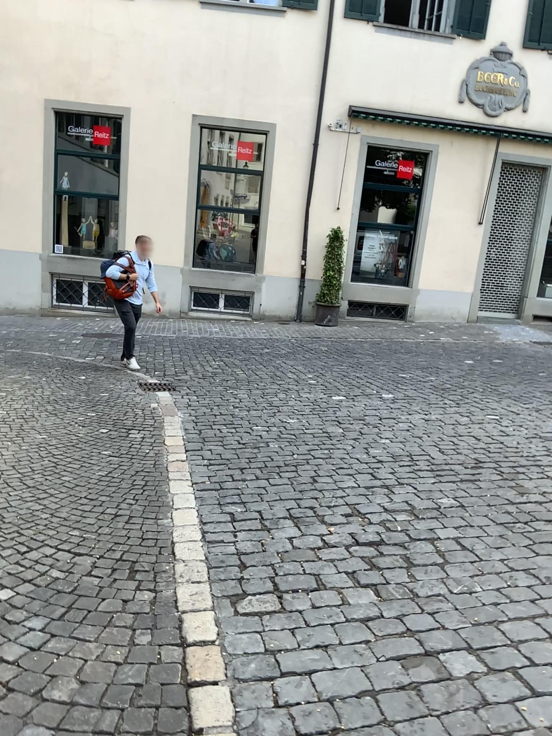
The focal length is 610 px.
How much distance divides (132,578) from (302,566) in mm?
768

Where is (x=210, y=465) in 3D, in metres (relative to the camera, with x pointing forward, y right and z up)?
(4.22, -0.46, -0.69)

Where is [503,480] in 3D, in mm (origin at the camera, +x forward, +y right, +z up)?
(4082, 1506, -762)

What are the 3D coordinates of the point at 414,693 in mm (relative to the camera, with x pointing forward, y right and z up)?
(1990, 445, -1063)

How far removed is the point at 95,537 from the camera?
303 centimetres

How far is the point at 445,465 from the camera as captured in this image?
435 cm

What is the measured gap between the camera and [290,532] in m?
3.22

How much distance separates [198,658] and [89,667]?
364mm

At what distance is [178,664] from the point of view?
2096 mm

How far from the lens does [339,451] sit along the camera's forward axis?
15.1ft

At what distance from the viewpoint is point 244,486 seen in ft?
12.7

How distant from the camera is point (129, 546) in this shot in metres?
2.97

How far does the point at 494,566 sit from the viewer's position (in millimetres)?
2887

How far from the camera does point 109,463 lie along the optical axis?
13.7ft

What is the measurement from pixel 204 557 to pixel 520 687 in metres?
1.45

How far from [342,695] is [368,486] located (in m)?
2.02

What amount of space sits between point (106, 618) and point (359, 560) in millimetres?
1199
